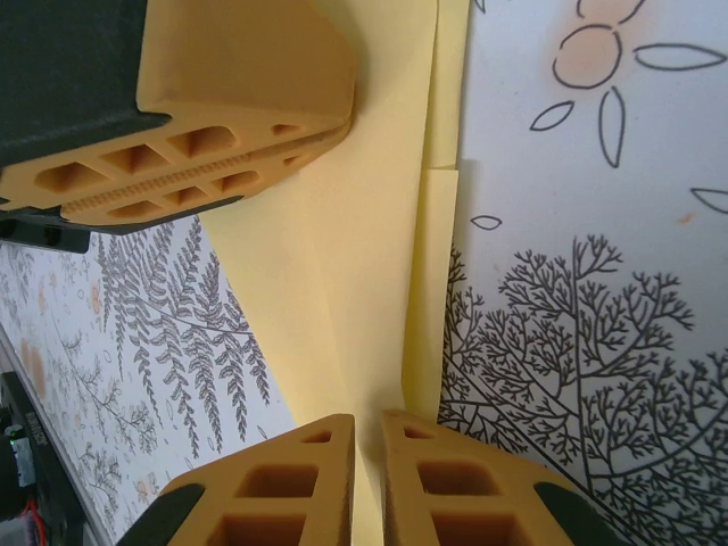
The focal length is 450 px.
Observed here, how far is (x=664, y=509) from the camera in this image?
0.064 meters

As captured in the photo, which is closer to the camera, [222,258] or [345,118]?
[345,118]

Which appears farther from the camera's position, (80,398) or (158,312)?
(80,398)

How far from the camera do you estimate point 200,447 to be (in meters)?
0.162

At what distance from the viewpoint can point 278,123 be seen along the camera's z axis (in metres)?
0.077

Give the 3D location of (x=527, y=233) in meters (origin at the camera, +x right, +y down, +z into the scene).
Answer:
(0.027, -0.006, 0.074)

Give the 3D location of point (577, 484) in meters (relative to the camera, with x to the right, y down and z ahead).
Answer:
(0.034, 0.034, 0.072)

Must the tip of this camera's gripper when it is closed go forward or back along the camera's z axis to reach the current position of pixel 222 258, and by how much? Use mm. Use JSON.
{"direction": "forward", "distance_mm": 40}

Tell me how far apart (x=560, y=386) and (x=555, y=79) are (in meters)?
0.049

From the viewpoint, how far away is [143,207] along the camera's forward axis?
10.2 cm

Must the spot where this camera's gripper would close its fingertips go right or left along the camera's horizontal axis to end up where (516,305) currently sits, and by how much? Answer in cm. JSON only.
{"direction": "right", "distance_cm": 2.5}

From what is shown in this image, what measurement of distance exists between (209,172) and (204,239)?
0.206 ft

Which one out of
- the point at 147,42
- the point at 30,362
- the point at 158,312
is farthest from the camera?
the point at 30,362

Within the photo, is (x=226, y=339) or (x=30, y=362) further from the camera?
(x=30, y=362)

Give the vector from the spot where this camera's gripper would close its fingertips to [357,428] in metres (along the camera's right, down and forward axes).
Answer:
(-0.002, 0.001, 0.008)

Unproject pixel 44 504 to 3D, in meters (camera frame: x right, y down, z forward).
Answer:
(-0.224, 0.162, 0.311)

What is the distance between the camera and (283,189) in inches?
4.33

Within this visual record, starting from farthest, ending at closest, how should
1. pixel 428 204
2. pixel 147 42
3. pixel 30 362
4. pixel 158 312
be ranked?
1. pixel 30 362
2. pixel 158 312
3. pixel 428 204
4. pixel 147 42

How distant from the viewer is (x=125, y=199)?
89 millimetres

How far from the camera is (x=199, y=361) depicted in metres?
0.156

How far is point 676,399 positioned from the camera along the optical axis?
0.203 feet

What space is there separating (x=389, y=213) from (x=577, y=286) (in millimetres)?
37

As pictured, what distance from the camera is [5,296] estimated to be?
399 mm

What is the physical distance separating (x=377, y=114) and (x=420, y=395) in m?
0.057

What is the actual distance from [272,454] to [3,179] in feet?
0.193

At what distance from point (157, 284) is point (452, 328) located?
13.2cm

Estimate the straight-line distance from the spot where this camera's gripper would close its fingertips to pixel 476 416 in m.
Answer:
0.024
